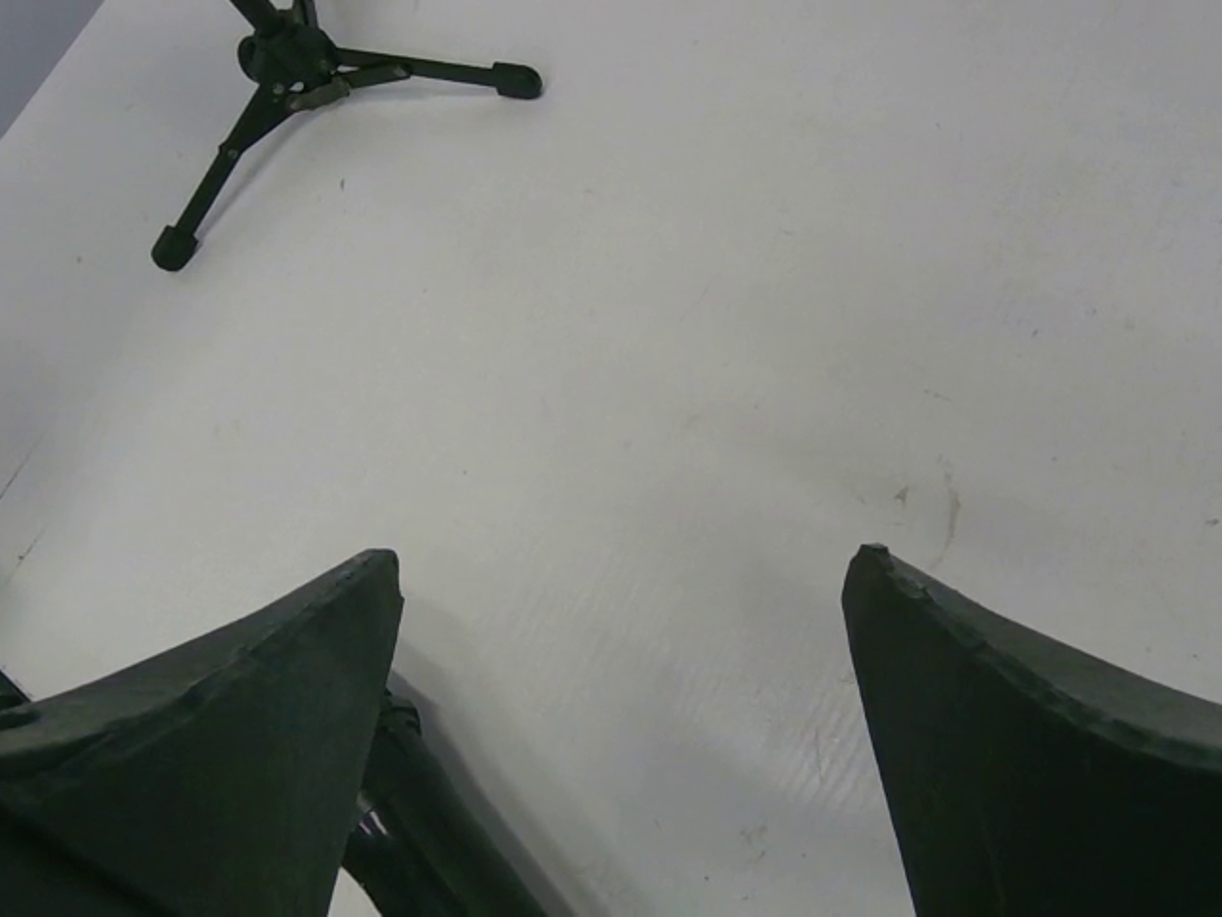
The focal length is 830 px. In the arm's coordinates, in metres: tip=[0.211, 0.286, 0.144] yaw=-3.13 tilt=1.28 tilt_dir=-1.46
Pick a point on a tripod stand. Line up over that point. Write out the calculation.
Tripod stand: at (304, 71)
Going straight down, the gripper lands at: (762, 664)
Gap right in the picture ≈ -0.196 m
Gap up in the picture ≈ 0.285 m
Picture right, in the arm's axes = (cos(yaw), sin(yaw)) = (cos(-3.13), sin(-3.13)) = (-1.000, -0.012)
Picture up, in the arm's axes = (-sin(yaw), cos(yaw)) = (0.012, -1.000)
Move = gap right × picture right + gap up × picture up = -0.196 × (-1.000, -0.012) + 0.285 × (0.012, -1.000) = (0.199, -0.283) m
Target = tip + move = (0.211, 0.286) + (0.199, -0.283) = (0.410, 0.003) m
Length of the move = √(0.199² + (-0.283)²) = 0.346 m
Lined up already (within 0.02 m)? 0.346 ≥ 0.02, so no
